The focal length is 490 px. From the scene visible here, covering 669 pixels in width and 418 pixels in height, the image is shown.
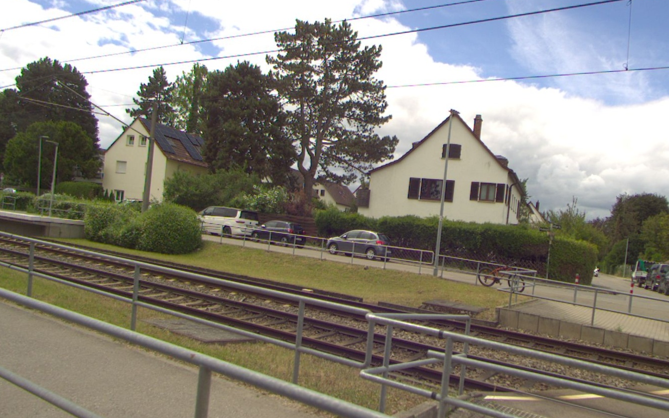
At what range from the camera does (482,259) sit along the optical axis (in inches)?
1001

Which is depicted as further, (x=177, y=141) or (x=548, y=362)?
(x=177, y=141)

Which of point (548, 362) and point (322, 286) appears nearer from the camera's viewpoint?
point (548, 362)

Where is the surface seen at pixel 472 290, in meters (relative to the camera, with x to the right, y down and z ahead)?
(4.62, 2.62, 15.89)

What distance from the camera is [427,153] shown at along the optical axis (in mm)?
34571

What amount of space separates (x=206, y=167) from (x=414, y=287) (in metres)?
43.6

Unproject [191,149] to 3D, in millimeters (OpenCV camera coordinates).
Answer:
(-15663, -6220, 57248)

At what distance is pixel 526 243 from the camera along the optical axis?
24.1 meters

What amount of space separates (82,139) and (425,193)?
3795 cm

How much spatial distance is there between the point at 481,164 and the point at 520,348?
25.2 m

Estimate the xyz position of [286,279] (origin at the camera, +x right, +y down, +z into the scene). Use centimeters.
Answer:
(-173, 250, 1814)

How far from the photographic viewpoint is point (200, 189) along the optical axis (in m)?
38.9

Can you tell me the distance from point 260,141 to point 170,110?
138 feet

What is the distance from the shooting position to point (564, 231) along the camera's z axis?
29.1 m

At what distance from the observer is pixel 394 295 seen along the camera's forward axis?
15532 millimetres

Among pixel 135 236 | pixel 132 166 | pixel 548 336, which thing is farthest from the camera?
pixel 132 166

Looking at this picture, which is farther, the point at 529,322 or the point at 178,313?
the point at 529,322

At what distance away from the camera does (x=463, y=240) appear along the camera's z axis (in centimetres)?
2591

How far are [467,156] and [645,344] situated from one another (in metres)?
24.3

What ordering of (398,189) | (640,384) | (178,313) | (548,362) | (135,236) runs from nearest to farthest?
(640,384) → (548,362) → (178,313) → (135,236) → (398,189)

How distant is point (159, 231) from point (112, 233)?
332 cm

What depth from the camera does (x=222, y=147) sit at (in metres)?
48.1

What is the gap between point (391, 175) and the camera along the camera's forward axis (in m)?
35.6
